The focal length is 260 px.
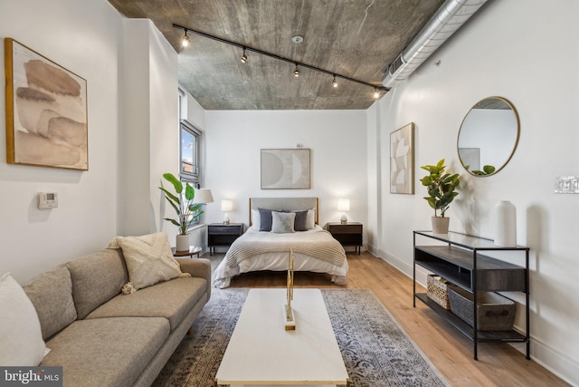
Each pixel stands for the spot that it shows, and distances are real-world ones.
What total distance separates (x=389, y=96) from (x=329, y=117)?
1355 mm

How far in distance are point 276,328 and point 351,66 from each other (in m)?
3.45

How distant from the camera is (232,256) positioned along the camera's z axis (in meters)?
3.51

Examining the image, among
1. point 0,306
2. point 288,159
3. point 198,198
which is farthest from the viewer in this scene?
point 288,159

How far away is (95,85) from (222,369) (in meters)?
2.52

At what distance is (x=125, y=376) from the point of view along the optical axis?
120 cm

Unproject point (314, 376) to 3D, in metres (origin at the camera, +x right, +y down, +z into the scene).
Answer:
(0.12, 0.85, 1.22)

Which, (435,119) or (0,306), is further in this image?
(435,119)

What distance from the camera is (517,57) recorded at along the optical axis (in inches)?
81.9

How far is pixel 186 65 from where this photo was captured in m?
3.64

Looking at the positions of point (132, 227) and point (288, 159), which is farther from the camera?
point (288, 159)

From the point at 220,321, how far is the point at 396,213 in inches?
124

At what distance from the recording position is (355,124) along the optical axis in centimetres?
559

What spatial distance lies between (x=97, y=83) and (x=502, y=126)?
11.7 feet

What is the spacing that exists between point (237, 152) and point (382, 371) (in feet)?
15.1

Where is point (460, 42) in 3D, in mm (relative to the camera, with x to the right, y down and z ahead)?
(1792, -1587, 2746)

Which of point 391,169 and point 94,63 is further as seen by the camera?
point 391,169

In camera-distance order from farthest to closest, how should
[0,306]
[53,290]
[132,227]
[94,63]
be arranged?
[132,227], [94,63], [53,290], [0,306]

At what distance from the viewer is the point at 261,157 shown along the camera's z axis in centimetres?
552

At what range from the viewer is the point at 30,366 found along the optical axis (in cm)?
114

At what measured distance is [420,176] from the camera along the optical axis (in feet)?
11.8

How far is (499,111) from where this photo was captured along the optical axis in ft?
7.37

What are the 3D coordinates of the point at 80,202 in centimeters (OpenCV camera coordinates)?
(-172, 7, 215)
